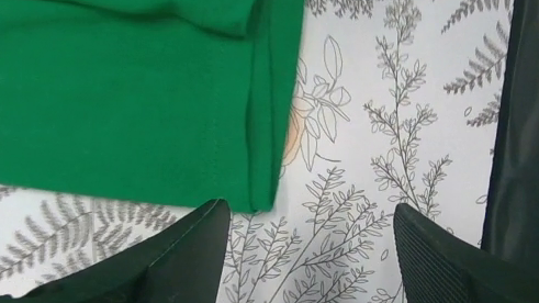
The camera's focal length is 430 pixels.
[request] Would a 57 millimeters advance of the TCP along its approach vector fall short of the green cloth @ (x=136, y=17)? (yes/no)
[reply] yes
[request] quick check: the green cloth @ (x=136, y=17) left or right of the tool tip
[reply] left
